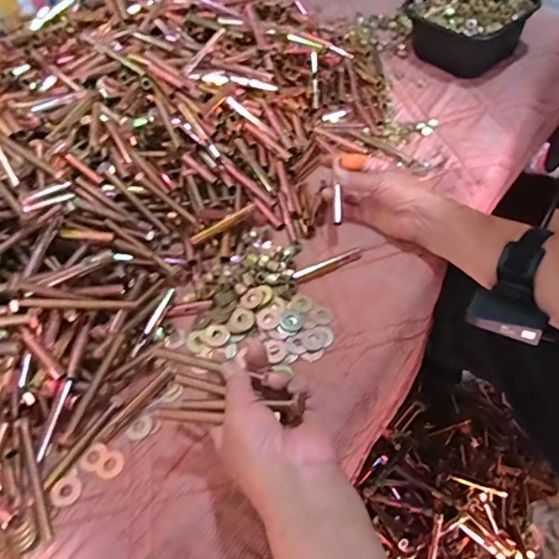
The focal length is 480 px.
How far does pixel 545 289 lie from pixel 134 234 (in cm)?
43.2

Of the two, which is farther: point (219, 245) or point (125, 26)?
point (125, 26)

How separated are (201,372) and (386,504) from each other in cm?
39.3

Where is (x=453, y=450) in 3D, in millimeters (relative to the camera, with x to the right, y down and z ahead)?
(265, 260, 707)

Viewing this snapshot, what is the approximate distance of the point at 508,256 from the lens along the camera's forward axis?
436 millimetres

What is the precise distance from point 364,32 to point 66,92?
47.8cm

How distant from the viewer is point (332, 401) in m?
0.436

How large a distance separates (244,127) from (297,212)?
0.153 metres

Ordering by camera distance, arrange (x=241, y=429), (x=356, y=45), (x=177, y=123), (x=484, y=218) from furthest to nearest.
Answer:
1. (x=356, y=45)
2. (x=177, y=123)
3. (x=484, y=218)
4. (x=241, y=429)

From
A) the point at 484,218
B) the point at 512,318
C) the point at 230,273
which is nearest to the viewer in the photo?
the point at 512,318

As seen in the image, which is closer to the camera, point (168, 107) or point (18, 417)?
point (18, 417)

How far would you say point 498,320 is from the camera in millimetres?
430

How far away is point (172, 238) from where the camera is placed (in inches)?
22.74

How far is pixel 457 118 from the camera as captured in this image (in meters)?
0.650

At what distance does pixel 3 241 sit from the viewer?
49.0cm

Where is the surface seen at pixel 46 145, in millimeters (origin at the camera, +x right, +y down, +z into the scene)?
(-254, -149, 553)

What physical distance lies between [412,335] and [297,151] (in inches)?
11.21

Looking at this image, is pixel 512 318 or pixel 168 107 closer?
pixel 512 318

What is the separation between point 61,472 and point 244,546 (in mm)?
174

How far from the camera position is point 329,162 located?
22.22 inches

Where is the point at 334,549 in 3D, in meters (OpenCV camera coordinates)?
(0.033, 0.155, 0.276)

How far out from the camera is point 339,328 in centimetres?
49.3

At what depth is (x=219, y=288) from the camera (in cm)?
52.0
